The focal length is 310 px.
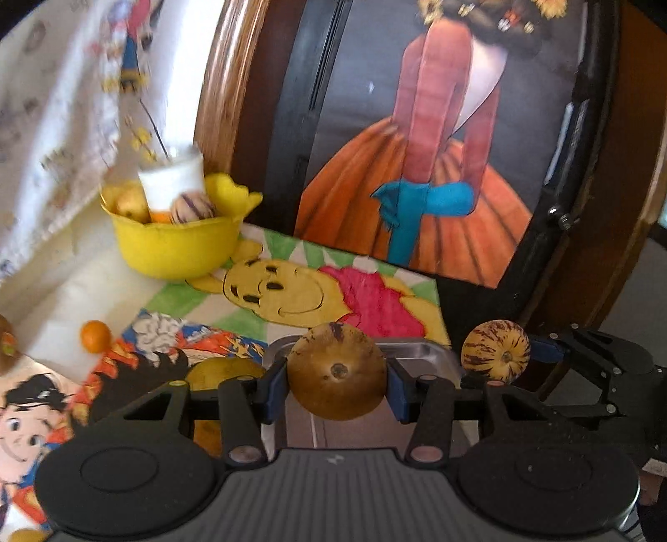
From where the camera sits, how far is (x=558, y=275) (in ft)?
2.334

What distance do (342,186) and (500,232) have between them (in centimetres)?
43.6

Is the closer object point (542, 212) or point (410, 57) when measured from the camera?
point (410, 57)

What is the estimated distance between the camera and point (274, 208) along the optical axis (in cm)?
72.6

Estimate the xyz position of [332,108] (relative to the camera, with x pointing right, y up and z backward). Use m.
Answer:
(-0.006, 0.395, -0.596)

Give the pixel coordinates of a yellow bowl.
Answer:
(175,250)

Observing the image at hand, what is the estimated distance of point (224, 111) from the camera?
0.408 m

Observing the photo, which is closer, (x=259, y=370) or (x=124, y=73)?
(x=259, y=370)

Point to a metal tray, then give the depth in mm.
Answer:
(421, 355), 332 mm

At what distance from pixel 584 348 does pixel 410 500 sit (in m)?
0.223

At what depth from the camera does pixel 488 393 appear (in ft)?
0.280

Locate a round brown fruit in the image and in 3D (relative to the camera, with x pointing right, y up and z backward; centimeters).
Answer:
(337, 367), at (0.1, -3.1, -11.9)

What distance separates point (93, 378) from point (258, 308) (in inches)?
8.29

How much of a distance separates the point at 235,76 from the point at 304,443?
49.9 cm

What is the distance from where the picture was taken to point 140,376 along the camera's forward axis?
23.3 centimetres

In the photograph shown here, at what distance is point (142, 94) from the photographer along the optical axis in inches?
12.41

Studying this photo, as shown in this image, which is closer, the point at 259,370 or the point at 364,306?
the point at 259,370

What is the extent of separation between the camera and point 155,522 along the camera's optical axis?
35 millimetres

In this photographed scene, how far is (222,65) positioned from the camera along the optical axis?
0.368m

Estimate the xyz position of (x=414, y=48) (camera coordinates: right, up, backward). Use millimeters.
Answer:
(174, 527, -511)
